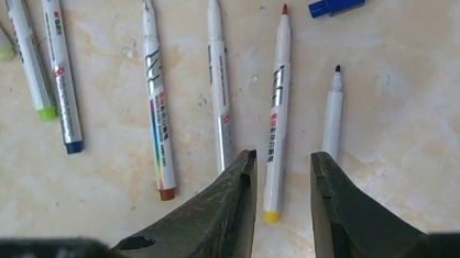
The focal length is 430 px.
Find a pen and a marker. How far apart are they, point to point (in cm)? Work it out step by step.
Pen: pixel (282, 68), depth ~ 26.4 cm
Marker: pixel (59, 60), depth ~ 27.0 cm
Difference in the image plane ~ 14.1 cm
Depth difference = 27.0 - 26.4 = 0.6 cm
Distance = sqrt(difference in the image plane**2 + depth difference**2) = sqrt(14.1**2 + 0.6**2) = 14.1 cm
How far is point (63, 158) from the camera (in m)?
0.279
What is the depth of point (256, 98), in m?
0.273
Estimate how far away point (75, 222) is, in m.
0.280
